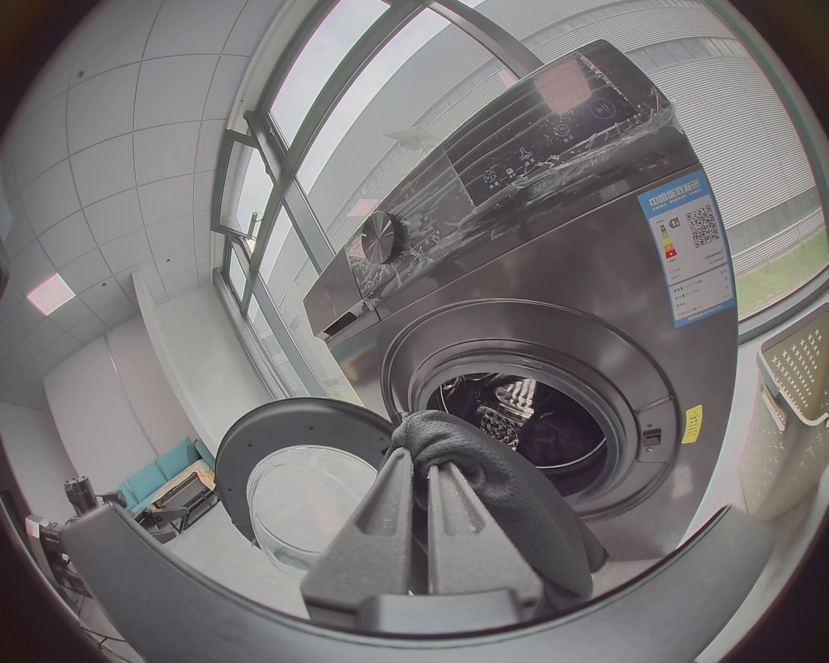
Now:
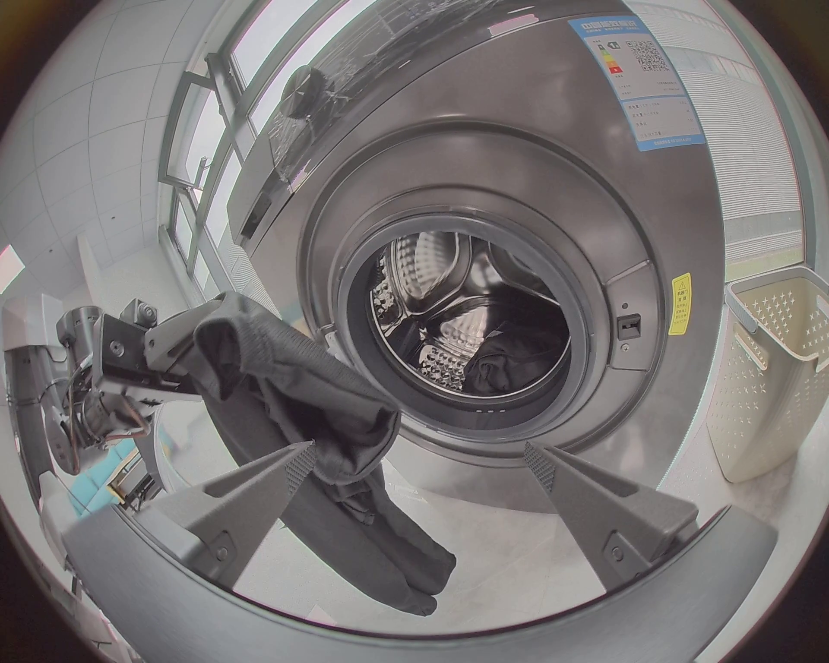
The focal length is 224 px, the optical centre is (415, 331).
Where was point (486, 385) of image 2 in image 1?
[539, 456]
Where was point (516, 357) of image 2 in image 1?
[565, 435]
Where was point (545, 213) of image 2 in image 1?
[590, 365]
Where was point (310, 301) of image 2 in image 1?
[390, 395]
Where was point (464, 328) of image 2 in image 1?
[515, 393]
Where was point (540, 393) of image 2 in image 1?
[585, 467]
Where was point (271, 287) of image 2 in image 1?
[352, 377]
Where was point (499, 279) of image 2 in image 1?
hidden
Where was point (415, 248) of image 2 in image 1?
hidden
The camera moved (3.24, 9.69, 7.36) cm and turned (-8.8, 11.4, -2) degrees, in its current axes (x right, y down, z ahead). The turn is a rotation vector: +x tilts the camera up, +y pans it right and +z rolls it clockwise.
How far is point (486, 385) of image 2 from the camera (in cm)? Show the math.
In image 1: (539, 456)
Lens distortion: too large to triangulate
Depth ≈ 38.6 cm
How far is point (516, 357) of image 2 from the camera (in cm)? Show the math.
In image 1: (565, 435)
Lens distortion: too large to triangulate
Depth ≈ 32.8 cm
